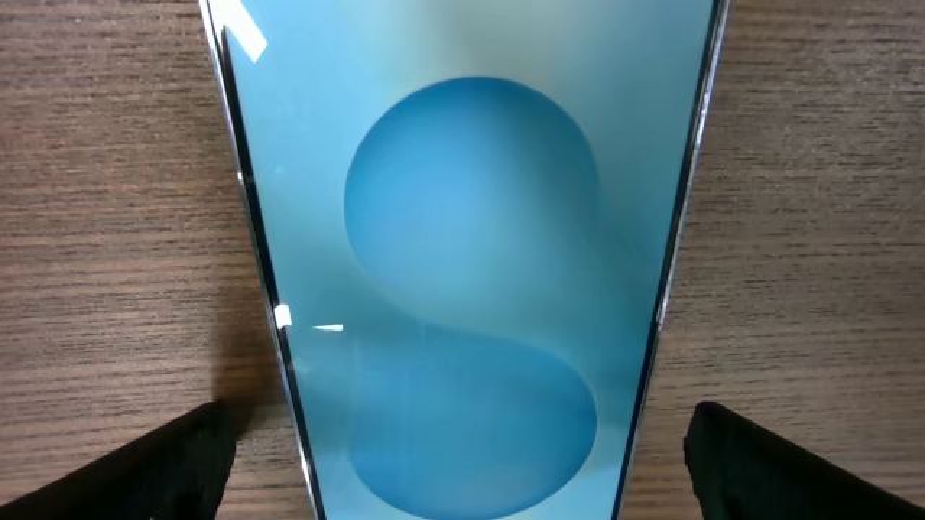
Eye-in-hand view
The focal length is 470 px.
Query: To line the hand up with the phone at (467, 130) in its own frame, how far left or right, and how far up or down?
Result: Right by 2 millimeters / up by 58 millimeters
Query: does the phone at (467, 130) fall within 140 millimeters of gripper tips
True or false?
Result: True
